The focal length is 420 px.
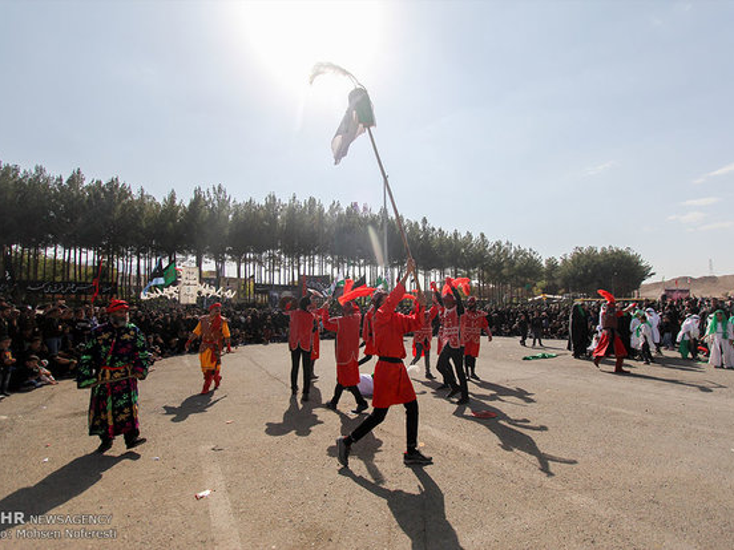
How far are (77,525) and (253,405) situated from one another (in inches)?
158

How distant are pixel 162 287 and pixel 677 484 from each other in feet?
93.3

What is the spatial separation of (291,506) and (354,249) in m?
39.2

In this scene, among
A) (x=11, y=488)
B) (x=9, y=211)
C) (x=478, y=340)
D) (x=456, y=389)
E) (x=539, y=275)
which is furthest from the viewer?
(x=539, y=275)

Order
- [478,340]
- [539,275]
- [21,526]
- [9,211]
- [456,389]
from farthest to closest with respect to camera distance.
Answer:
[539,275] > [9,211] > [478,340] > [456,389] > [21,526]

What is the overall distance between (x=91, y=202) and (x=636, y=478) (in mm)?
36280

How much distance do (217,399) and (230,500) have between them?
462 centimetres

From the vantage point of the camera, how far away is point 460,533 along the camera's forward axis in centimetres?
316

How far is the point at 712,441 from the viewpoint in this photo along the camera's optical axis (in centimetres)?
518

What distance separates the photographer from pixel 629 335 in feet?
44.1

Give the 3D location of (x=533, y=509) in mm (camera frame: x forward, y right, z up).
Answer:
(3509, 1422, -1998)

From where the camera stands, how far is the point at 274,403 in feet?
24.9

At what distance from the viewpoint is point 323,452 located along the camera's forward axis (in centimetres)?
498

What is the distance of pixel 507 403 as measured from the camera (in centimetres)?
738

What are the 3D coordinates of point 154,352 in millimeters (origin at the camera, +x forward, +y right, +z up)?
(14673, -7402, -2722)

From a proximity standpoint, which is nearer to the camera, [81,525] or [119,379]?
[81,525]

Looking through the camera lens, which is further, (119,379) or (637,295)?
(637,295)

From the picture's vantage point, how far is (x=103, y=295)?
2954 cm

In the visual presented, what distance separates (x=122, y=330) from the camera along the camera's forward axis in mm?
5324

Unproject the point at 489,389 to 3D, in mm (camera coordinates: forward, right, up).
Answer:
(8599, 2565, -2395)

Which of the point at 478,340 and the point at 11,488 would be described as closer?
the point at 11,488

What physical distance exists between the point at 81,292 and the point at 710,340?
1312 inches

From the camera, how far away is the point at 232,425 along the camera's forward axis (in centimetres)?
615
